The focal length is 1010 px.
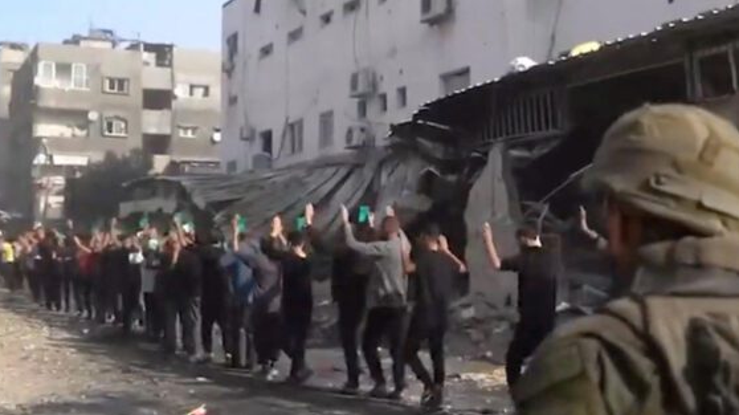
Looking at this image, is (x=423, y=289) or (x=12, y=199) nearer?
(x=423, y=289)

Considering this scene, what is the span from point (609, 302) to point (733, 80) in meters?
11.9

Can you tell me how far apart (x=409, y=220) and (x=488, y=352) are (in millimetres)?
4716

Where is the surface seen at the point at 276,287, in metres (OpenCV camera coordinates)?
(-0.99, 0.85, 10.88)

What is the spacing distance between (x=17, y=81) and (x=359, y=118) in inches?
1758

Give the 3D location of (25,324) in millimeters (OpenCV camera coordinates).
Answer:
(-6070, 2071, 18499)

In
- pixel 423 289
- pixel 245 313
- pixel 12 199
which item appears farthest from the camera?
pixel 12 199

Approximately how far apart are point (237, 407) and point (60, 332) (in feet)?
29.2

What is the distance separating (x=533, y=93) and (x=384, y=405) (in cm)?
834

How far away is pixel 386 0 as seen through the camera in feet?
88.2

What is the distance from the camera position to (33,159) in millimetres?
58198

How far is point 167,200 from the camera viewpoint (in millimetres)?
31918

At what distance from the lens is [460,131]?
18195 mm

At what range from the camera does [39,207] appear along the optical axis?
56.4 m

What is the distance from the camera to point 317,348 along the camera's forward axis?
14757 mm

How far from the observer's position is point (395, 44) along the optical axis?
26261mm

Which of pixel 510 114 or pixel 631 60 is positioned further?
pixel 510 114

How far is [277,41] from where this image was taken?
3342 cm

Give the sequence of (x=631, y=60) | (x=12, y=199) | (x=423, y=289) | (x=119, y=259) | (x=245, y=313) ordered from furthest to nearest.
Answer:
(x=12, y=199), (x=119, y=259), (x=631, y=60), (x=245, y=313), (x=423, y=289)

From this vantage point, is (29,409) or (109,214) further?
(109,214)

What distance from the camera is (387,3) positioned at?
26784mm

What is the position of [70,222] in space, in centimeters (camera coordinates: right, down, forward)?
(-1391, 68, 4862)

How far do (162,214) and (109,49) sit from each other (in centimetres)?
3084
